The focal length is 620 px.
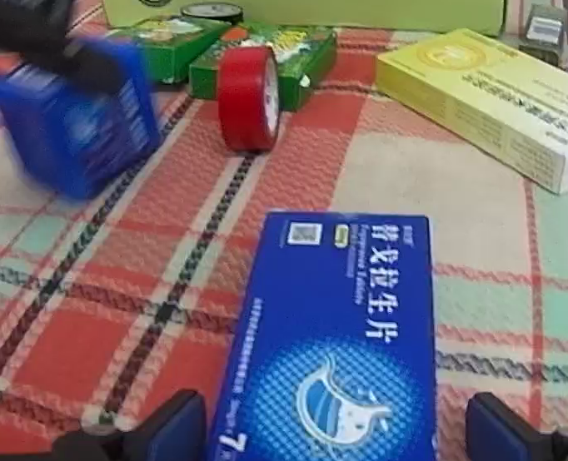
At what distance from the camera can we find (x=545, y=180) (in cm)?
23.6

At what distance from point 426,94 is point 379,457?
0.625ft

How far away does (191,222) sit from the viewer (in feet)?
0.791

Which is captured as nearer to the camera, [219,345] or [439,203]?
[219,345]

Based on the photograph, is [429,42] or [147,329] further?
[429,42]

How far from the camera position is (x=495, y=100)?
10.18 inches

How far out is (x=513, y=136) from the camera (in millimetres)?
243

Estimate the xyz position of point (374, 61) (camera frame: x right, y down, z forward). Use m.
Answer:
(0.049, -0.094, 0.333)

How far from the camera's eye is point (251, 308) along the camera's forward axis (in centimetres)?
17.9

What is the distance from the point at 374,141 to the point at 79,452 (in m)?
0.214

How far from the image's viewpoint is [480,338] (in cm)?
18.4

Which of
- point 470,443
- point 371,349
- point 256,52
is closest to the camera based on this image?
point 470,443

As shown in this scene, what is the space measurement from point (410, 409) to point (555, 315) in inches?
2.82

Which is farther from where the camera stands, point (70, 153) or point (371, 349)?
point (70, 153)

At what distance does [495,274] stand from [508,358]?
3.7 centimetres

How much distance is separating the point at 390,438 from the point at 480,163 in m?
0.151

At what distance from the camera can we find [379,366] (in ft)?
0.518

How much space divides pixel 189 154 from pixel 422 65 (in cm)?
11.9

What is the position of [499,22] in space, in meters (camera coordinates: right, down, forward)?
(0.127, -0.126, 0.341)

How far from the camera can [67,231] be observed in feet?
0.805

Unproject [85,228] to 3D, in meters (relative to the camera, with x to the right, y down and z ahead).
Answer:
(-0.081, -0.001, 0.245)

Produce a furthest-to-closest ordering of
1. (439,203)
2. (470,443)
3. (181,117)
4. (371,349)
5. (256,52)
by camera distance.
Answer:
(181,117)
(256,52)
(439,203)
(371,349)
(470,443)

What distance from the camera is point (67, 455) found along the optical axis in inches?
3.36
